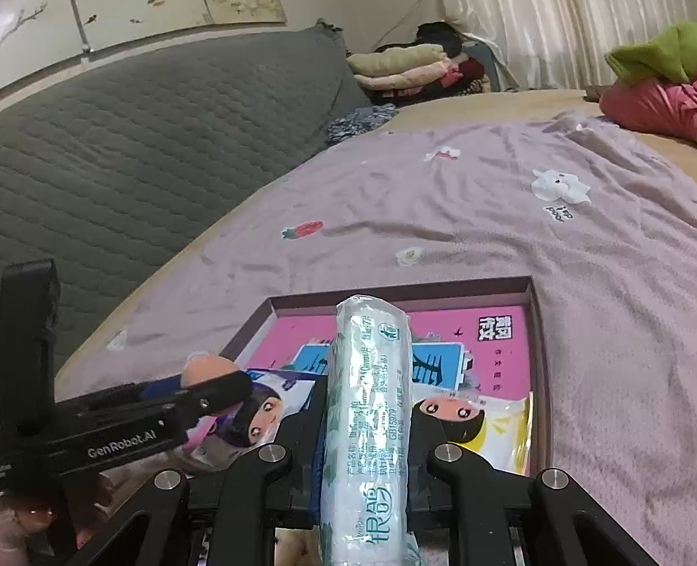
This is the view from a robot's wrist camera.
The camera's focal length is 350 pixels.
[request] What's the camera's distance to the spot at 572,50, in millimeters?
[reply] I'd estimate 1671 mm.
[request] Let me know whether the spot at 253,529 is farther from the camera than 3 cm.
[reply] yep
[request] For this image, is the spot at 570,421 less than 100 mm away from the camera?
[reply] nope
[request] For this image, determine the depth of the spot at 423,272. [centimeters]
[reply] It's roughly 39.5 cm from the lens.
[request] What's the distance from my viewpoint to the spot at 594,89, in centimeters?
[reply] Looks like 90.2 cm.
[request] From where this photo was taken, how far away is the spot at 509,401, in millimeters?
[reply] The spot at 509,401 sits about 209 mm away.
